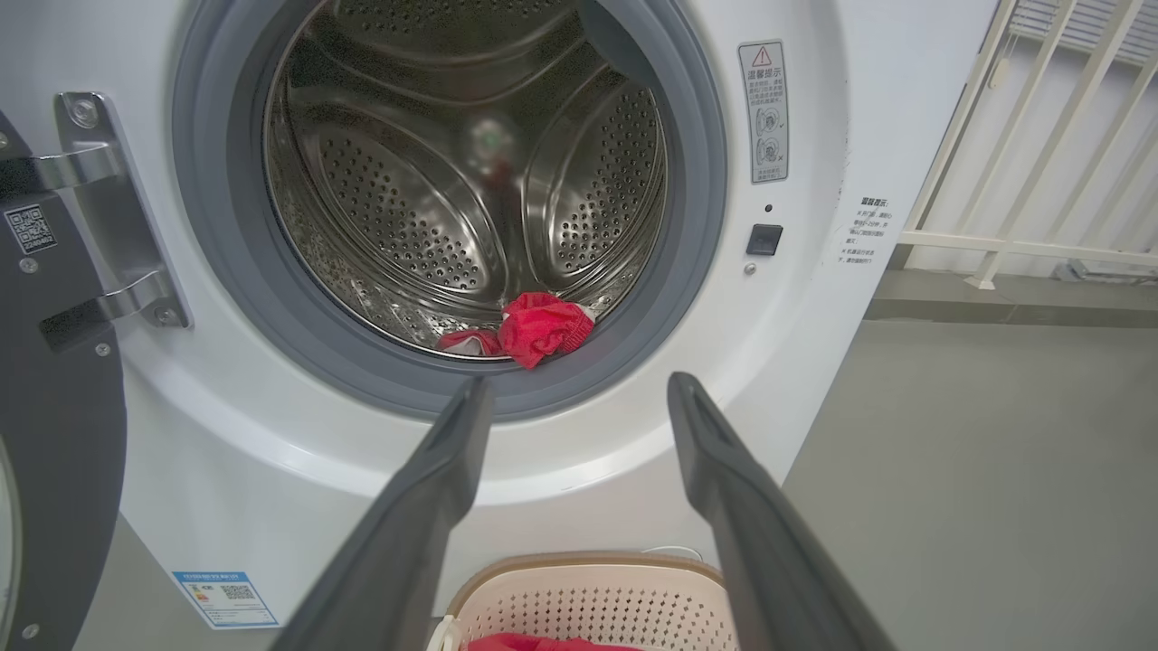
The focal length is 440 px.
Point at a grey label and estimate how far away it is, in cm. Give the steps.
Location: (764, 110)
Endpoints: (760, 42), (774, 182)
Size in pixels = √((774 − 760)² + (182 − 42)²) = 141 px
True size ≈ 8.3 cm
Distance = focal length × true size ÷ size in pixels = 440 × 8.3 ÷ 141 = 25.9 cm
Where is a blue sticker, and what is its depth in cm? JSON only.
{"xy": [224, 599], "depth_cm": 43.0}
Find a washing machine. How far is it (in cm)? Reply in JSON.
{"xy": [868, 127], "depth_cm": 26.5}
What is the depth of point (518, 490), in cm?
40.5
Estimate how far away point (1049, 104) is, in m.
1.224
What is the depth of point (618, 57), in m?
0.272
